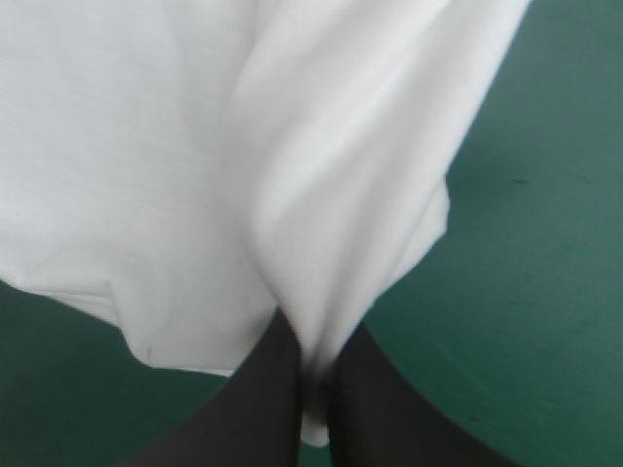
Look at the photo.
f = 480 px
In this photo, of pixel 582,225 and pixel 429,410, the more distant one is pixel 582,225.
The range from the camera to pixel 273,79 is 12.5 centimetres.
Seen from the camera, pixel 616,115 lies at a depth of 13.8 centimetres.
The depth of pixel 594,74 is 13.4 centimetres.
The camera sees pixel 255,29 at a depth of 12.7 centimetres.
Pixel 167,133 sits 14.3 centimetres from the camera.
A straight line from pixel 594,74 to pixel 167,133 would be 12.2 centimetres long.
